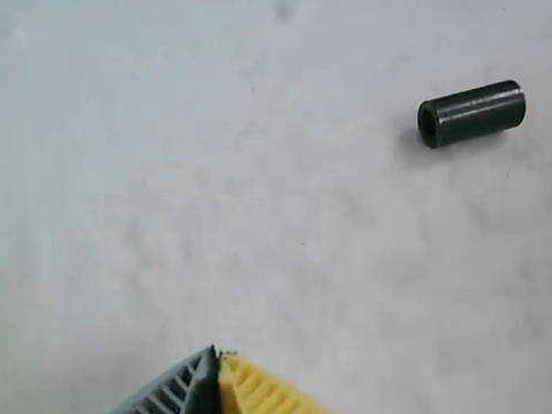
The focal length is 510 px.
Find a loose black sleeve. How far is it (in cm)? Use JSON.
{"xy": [472, 112], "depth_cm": 18.8}
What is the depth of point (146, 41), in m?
0.241
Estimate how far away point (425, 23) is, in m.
0.230
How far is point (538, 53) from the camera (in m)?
0.216
